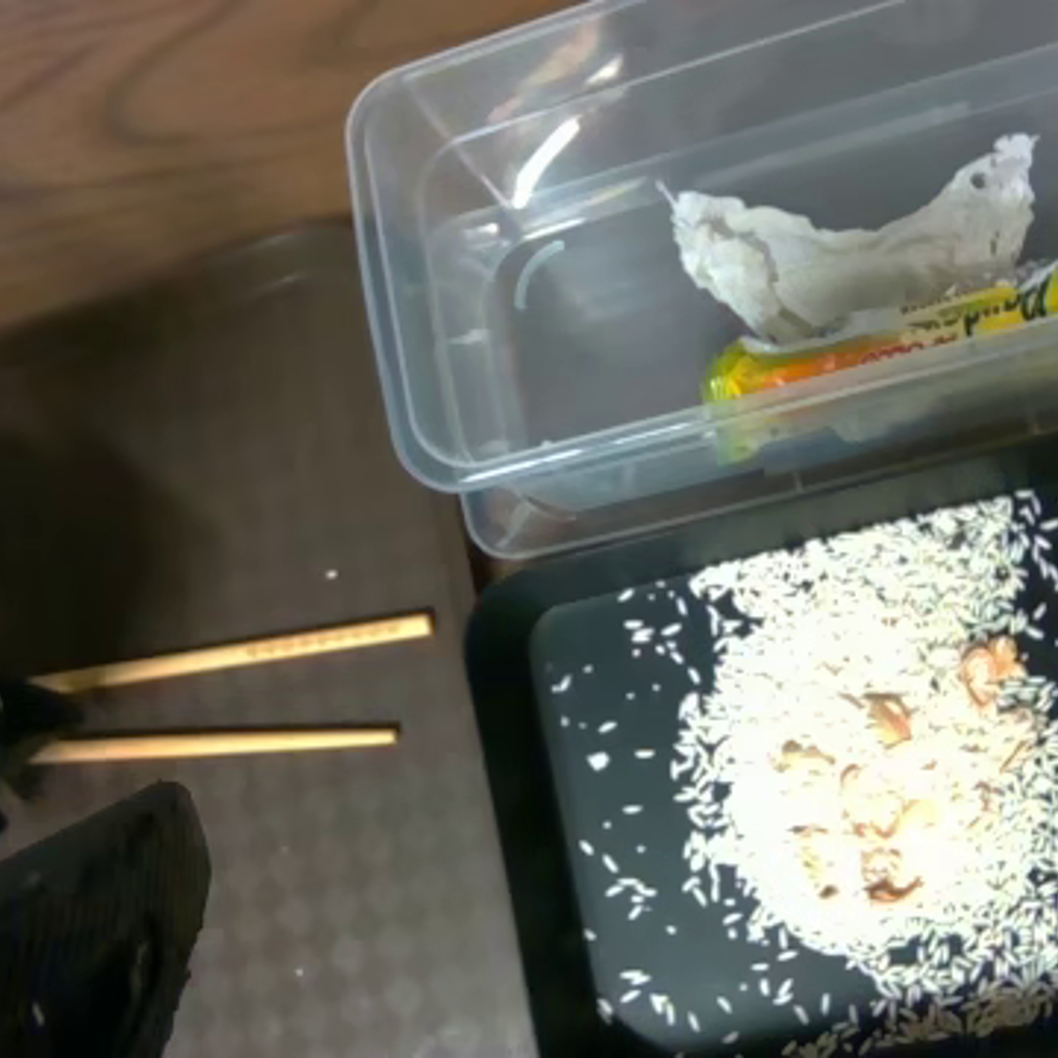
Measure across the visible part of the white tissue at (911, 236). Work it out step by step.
True span ~ 11.8 cm
Edge pixels: (690, 275), (1032, 216)
Span in pixels = sqrt((1032 - 690)**2 + (275 - 216)**2) = 347 px
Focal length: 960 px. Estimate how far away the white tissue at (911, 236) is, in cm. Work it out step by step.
Depth = focal length * true span / span in pixels = 960 * 11.8 / 347 = 32.6 cm
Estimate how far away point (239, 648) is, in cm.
36.6
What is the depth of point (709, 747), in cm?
33.3
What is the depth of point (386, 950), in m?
0.338
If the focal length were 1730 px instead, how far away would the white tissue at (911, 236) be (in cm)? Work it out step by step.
Depth = focal length * true span / span in pixels = 1730 * 11.8 / 347 = 58.8 cm
